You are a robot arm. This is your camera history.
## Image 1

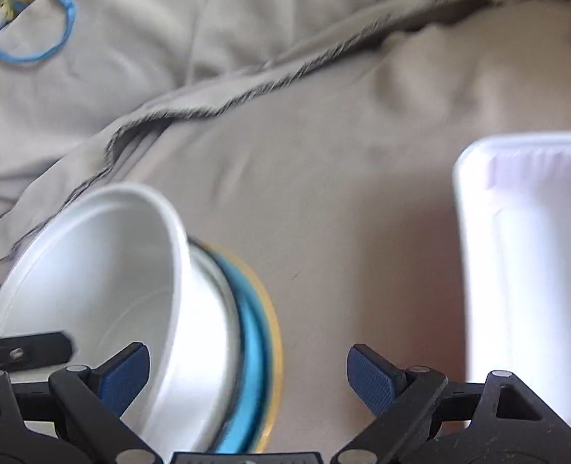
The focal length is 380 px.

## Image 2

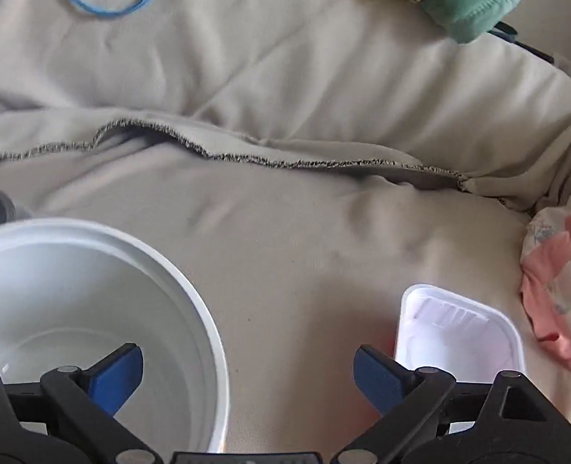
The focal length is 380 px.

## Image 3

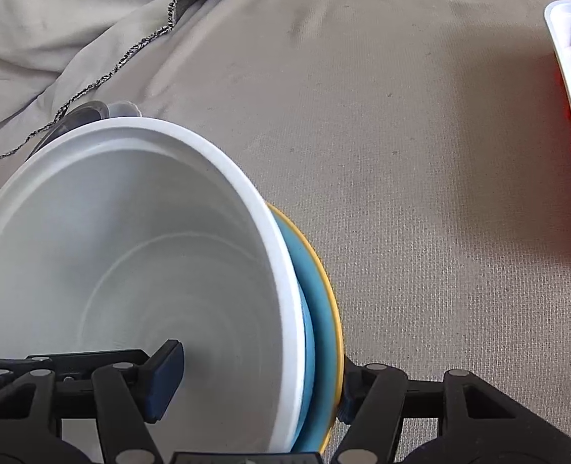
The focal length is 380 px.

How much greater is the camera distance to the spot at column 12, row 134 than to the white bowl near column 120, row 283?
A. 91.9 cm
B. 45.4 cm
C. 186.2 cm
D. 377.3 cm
B.
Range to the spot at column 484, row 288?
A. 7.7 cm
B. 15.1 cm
B.
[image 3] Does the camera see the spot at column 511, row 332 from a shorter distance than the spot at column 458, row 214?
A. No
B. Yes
B.
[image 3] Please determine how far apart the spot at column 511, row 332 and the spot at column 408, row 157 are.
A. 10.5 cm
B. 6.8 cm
A.
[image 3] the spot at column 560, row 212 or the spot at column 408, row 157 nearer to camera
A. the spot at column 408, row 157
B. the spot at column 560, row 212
B.
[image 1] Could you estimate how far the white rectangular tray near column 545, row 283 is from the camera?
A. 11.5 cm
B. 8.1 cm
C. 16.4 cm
C.
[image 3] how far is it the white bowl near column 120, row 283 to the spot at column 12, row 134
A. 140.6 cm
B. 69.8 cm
B.
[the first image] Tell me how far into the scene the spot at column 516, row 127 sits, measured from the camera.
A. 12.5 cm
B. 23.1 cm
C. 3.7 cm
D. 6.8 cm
B.
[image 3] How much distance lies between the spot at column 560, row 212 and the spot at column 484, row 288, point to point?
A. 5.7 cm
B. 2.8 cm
A.
